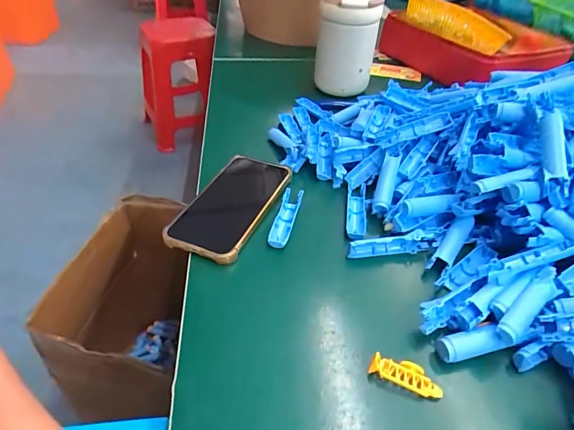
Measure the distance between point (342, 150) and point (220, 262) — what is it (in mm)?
193

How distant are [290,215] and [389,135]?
5.71 inches

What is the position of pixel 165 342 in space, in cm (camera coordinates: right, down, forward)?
(-32.8, 34.5, 107.9)

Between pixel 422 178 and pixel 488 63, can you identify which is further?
pixel 488 63

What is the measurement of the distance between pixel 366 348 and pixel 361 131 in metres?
0.247

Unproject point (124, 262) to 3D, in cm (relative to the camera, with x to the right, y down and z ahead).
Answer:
(-39.8, 11.6, 97.9)

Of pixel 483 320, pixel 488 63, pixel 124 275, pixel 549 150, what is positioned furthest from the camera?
pixel 124 275

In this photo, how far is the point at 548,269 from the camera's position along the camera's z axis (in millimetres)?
309

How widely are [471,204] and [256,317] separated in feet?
0.732

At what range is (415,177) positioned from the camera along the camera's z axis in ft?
1.356

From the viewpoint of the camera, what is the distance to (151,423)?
11.32 inches

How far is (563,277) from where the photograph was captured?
0.996 ft

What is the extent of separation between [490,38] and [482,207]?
0.561m

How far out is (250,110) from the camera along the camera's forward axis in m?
0.974

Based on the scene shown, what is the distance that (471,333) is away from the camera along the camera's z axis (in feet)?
0.947

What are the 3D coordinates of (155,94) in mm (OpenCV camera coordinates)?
(-649, -595, 1965)

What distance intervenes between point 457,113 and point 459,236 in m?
0.147

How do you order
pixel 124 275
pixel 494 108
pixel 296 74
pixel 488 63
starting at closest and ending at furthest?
pixel 494 108 → pixel 488 63 → pixel 296 74 → pixel 124 275

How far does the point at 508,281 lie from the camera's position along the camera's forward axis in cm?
30.7

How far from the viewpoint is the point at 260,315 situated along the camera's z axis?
0.352 m

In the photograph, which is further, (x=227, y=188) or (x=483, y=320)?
(x=227, y=188)

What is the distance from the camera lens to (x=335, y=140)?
1.521 ft

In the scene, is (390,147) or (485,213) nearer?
(485,213)
